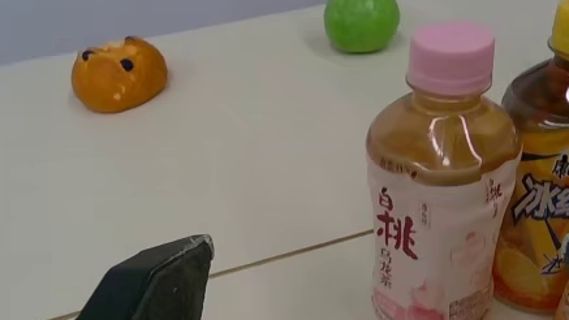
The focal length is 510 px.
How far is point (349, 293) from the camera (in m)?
0.287
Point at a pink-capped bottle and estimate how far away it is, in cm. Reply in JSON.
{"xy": [443, 146], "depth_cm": 18.5}
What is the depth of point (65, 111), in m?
0.466
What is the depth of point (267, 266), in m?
0.307
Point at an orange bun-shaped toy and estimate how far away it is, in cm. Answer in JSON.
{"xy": [119, 74], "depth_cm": 44.7}
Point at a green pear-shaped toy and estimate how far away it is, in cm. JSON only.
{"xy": [362, 9], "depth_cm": 48.6}
